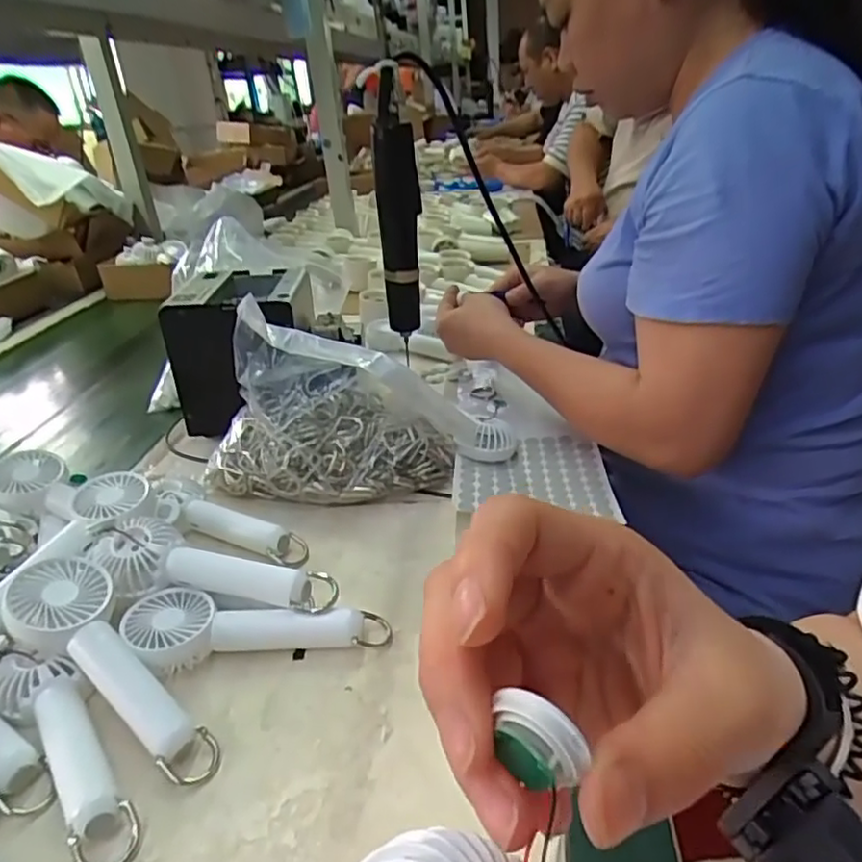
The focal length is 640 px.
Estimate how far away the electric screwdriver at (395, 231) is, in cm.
60.9
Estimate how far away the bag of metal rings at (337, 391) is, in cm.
55.8
